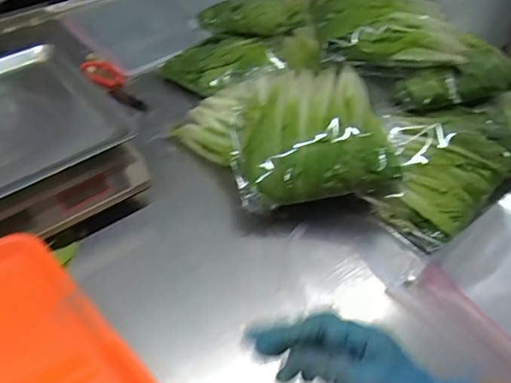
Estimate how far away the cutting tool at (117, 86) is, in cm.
83.6
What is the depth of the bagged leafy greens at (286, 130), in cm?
69.0
